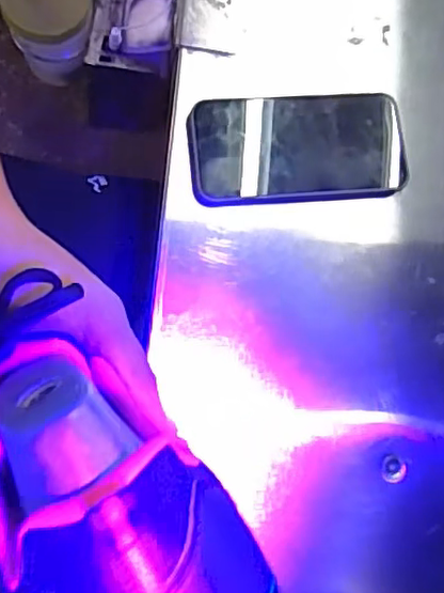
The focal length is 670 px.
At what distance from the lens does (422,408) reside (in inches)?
20.42

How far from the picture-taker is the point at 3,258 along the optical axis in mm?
263

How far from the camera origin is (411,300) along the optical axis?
51.2 cm

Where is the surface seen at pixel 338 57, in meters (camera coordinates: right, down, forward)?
(0.095, -0.196, 0.521)

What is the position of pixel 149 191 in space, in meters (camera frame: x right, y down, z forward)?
(-0.071, -0.106, 0.648)

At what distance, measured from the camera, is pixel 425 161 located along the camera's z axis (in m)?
0.523

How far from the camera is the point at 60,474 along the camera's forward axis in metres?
0.191

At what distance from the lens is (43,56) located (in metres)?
0.564

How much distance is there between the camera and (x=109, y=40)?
532 mm

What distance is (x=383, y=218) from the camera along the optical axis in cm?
52.0

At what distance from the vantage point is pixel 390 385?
52.3cm

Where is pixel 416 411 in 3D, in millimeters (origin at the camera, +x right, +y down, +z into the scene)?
(145, 82, 520)

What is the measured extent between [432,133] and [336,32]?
11.3cm
